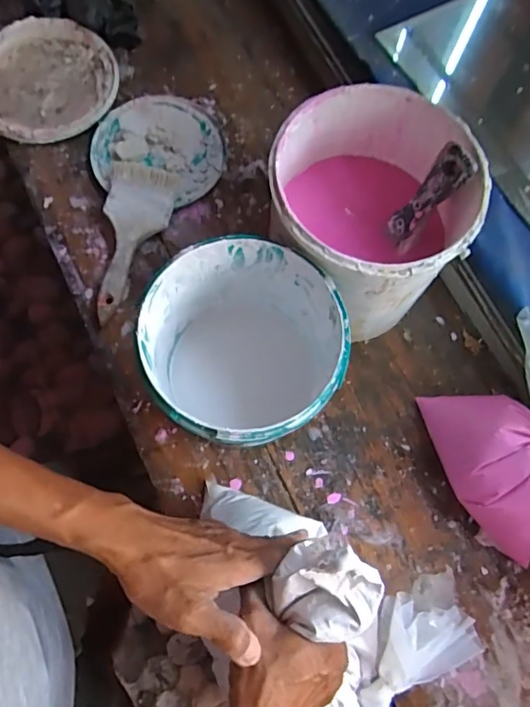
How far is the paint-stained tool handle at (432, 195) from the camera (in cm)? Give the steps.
Opposite edges: (466, 152), (395, 243)
Physical size across the line of sight ≈ 10.4 cm
Size in pixels = √((466 − 395)² + (243 − 152)²) = 115 px
Focal length ≈ 510 px
Depth = focal length × physical size ÷ size in pixels = 510 × 10.4 ÷ 115 = 46.1 cm
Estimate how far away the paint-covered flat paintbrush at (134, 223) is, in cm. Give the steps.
Opposite edges: (136, 162), (103, 325)
Physical size across the line of sight ≈ 19.1 cm
Size in pixels = √((136 − 103)² + (325 − 162)²) = 166 px
Depth = focal length × physical size ÷ size in pixels = 510 × 19.1 ÷ 166 = 58.7 cm
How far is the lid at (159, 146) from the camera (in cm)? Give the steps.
Opposite edges: (89, 151), (225, 151)
Physical size across the line of sight ≈ 16.7 cm
Size in pixels = 225 − 89 = 136 px
Depth = focal length × physical size ÷ size in pixels = 510 × 16.7 ÷ 136 = 62.6 cm
